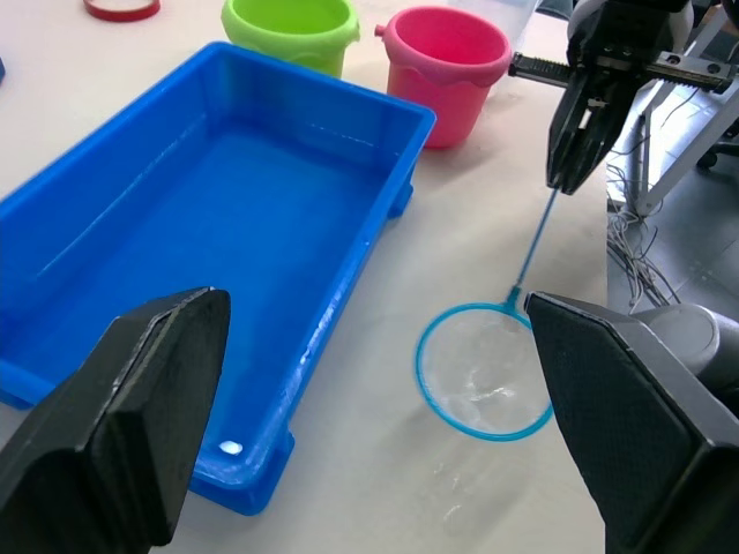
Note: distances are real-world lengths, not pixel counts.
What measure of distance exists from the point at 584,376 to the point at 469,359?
20.5cm

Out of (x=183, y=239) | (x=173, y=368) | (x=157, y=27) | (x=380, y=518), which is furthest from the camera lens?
(x=157, y=27)

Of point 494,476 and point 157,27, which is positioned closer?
point 494,476

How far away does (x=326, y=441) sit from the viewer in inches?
9.31

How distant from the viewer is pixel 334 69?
35.9cm

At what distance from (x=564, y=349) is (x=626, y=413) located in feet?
0.063

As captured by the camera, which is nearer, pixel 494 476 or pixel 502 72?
pixel 494 476

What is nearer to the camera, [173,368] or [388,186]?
[173,368]

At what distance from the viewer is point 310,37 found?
0.326m

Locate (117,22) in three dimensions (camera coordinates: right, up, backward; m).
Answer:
(-0.263, 0.261, -0.461)

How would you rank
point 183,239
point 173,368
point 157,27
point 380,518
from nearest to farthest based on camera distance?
point 173,368 → point 380,518 → point 183,239 → point 157,27

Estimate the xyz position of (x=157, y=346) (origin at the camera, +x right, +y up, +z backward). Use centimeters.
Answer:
(-3.1, -1.0, -6.5)

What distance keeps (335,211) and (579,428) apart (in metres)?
0.275

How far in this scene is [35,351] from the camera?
239mm

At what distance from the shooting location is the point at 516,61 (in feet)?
1.012

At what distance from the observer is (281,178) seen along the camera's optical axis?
0.345 metres

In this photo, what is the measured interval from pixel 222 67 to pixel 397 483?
0.301 metres

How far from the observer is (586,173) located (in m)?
0.264

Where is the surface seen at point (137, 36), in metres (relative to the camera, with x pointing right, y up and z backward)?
(-0.235, 0.240, -0.449)

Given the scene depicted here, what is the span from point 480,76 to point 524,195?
0.110 metres

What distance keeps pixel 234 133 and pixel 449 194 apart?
0.598ft

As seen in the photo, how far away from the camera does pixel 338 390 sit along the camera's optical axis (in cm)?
25.4

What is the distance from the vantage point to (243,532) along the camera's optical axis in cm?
20.5
